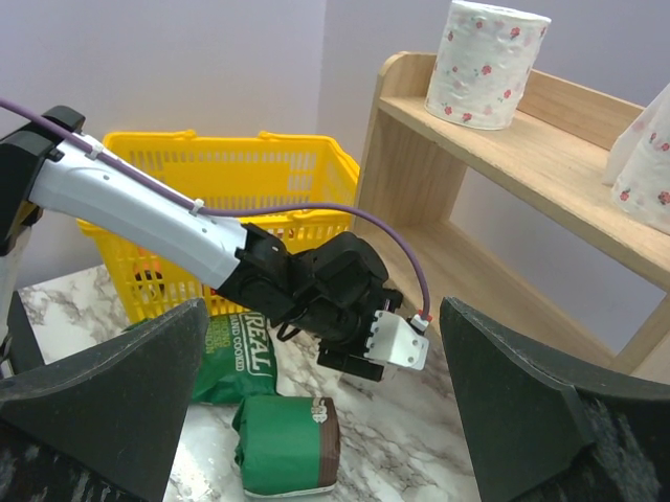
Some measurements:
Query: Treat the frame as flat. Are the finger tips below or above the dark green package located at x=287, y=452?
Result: above
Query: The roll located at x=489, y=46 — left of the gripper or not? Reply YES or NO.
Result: NO
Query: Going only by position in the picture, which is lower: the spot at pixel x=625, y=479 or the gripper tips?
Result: the spot at pixel x=625, y=479
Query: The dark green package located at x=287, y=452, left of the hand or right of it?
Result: left
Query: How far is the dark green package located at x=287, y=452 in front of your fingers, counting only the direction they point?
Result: 4.8 centimetres
